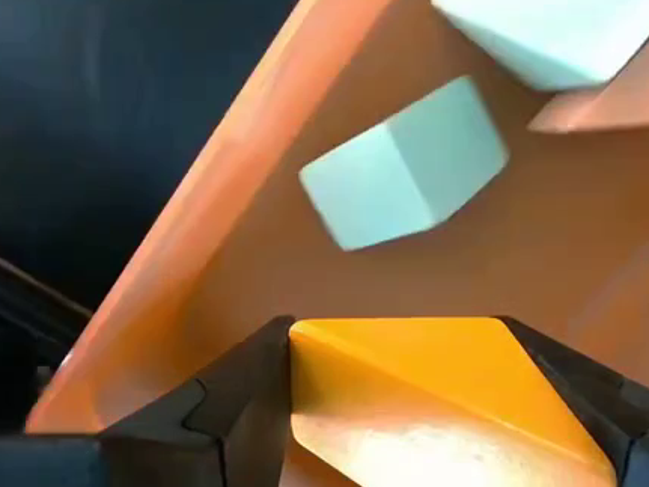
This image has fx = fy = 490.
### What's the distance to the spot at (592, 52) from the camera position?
About 0.100m

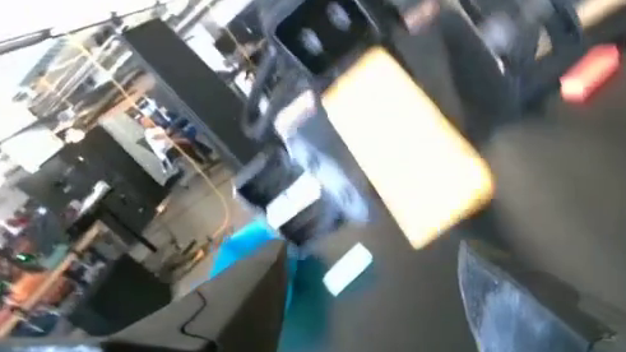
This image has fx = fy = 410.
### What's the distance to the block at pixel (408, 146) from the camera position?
About 0.126m

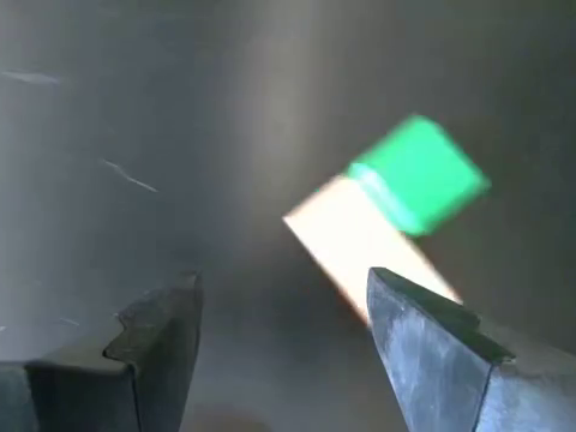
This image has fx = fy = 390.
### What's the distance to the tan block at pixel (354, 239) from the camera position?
About 0.162m

